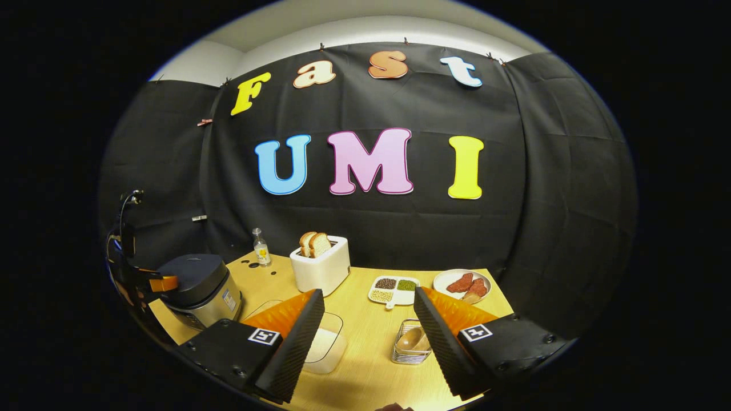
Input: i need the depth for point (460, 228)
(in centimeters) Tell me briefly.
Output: Looking through the camera, point (460, 228) is about 78.1 cm away.
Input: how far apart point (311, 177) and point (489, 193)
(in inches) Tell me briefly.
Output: Point (489, 193) lies at a distance from point (311, 177) of about 34.1 in.
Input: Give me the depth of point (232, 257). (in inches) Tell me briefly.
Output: Point (232, 257) has a depth from the camera of 39.1 in.
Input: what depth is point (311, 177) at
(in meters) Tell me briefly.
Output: The camera sees point (311, 177) at a depth of 0.846 m.
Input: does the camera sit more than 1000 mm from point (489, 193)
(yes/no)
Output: no
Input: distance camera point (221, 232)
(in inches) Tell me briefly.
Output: From where the picture was taken, point (221, 232) is about 37.5 in away.
